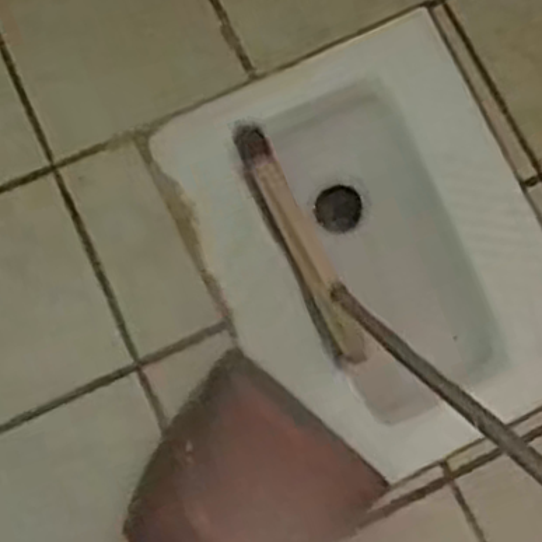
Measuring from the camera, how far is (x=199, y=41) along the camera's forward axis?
1400mm

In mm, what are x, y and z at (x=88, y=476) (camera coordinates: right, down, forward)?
(-237, 268, 1303)

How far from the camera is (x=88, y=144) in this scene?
1.38 metres

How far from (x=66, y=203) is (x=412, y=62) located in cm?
53.1

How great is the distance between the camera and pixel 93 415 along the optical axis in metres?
1.30

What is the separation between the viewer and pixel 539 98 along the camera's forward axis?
1.34 m

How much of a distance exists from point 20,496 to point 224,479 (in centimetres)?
27.3

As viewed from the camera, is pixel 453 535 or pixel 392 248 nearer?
pixel 453 535

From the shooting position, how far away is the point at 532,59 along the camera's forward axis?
1.38m

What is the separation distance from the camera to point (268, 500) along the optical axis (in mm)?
1242

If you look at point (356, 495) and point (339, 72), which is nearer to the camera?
point (356, 495)

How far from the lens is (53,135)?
1.39 meters

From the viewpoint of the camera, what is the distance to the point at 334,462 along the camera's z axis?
1.27 metres

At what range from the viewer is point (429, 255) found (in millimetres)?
1383

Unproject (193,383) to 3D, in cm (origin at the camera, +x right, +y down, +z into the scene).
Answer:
(-9.8, 14.3, 126.5)

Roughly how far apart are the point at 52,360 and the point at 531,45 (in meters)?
0.81

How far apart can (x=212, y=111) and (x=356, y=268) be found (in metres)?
0.34

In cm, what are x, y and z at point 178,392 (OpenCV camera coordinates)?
(-11.8, 15.6, 126.7)

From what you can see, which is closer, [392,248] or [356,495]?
[356,495]

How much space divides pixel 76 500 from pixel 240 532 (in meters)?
0.23

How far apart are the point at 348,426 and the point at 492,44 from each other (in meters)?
0.60
